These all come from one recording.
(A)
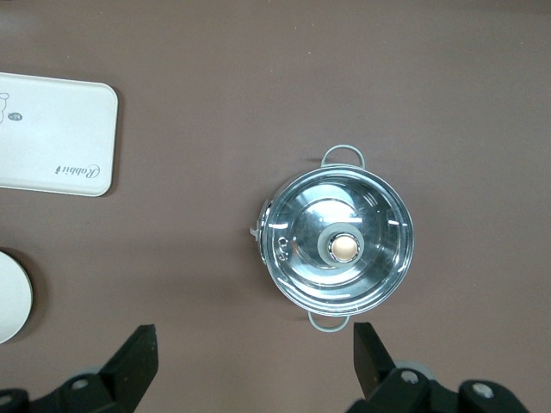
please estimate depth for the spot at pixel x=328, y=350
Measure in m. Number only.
0.676
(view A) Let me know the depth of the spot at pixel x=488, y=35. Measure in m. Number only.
0.637
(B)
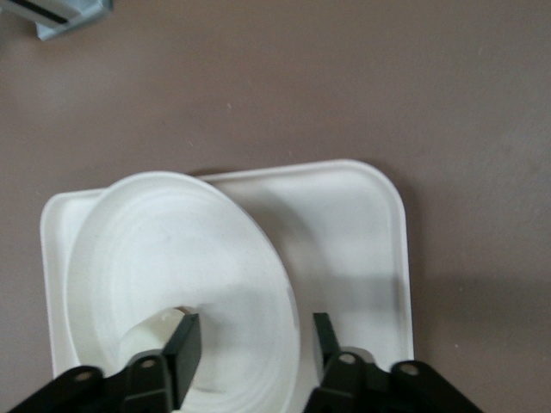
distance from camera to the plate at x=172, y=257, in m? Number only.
0.251
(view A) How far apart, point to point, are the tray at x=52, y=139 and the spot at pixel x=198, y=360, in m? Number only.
0.534
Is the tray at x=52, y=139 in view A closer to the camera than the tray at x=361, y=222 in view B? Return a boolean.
false
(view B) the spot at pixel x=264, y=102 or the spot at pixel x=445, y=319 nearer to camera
spot at pixel x=445, y=319
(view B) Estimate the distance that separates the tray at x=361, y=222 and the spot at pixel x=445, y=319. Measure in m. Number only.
0.069
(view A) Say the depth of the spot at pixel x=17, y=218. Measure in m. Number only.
0.665
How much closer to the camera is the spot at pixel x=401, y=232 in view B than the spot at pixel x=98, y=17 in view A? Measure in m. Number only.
0.457
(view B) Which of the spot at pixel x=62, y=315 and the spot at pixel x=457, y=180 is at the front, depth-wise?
spot at pixel x=457, y=180
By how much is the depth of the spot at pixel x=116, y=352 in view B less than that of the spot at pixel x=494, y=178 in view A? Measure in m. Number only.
0.386
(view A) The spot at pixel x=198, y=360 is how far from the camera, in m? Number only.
0.679
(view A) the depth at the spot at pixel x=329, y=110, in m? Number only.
0.648
